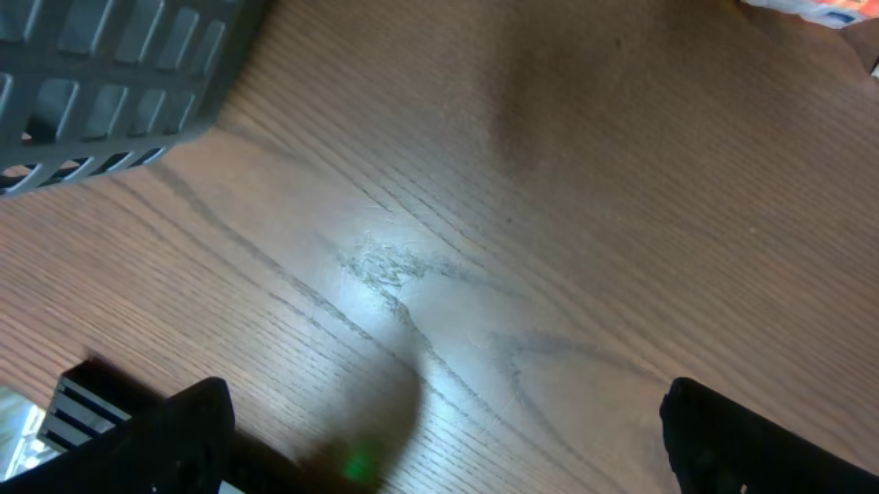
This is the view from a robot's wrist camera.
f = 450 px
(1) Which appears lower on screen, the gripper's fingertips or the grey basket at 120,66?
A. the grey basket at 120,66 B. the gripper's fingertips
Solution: B. the gripper's fingertips
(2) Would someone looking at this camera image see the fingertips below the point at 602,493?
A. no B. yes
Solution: A. no
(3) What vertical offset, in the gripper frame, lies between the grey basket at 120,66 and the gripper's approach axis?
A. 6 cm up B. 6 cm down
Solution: A. 6 cm up
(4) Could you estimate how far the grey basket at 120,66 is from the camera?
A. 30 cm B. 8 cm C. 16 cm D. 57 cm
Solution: C. 16 cm
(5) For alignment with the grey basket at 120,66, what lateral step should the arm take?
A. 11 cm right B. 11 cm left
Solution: B. 11 cm left
